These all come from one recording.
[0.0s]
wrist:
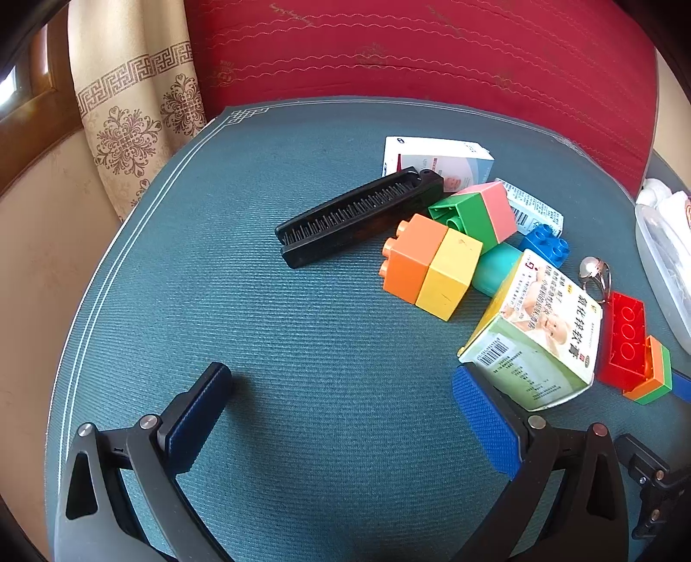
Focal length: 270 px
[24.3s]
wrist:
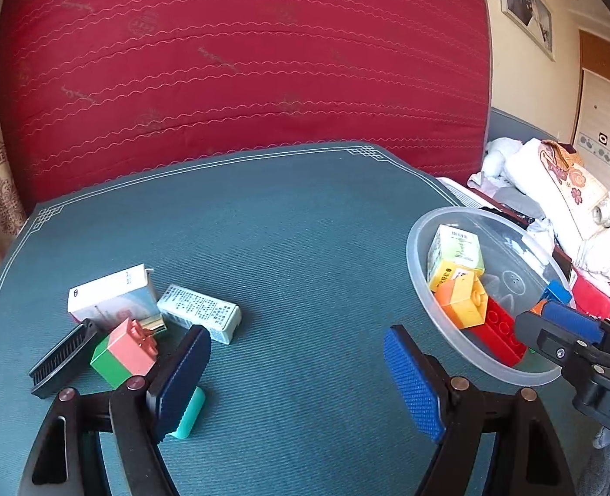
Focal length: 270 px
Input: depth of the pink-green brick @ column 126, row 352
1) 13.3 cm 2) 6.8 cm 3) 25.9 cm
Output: 1
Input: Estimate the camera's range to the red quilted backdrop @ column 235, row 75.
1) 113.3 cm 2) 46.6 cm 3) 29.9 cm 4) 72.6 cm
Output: 2
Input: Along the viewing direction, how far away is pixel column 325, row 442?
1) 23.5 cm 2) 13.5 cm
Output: 2
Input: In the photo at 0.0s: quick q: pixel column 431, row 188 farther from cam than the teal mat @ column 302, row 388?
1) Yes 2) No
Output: 1
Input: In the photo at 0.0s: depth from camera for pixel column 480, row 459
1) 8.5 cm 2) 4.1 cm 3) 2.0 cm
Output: 1
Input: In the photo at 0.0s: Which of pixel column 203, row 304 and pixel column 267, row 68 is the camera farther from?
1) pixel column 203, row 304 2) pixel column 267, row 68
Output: 2
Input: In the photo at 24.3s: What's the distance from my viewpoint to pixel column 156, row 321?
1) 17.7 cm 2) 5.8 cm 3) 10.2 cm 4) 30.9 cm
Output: 1
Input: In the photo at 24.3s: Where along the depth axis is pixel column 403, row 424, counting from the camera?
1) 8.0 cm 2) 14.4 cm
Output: 2
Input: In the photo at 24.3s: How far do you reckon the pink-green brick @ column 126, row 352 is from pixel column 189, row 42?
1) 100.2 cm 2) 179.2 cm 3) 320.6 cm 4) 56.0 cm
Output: 4
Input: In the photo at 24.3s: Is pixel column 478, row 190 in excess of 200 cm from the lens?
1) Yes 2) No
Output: 2
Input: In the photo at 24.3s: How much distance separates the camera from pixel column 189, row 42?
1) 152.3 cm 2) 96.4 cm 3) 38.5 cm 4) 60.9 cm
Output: 3
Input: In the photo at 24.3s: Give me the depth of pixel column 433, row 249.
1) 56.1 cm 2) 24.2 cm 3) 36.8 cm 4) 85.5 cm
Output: 2
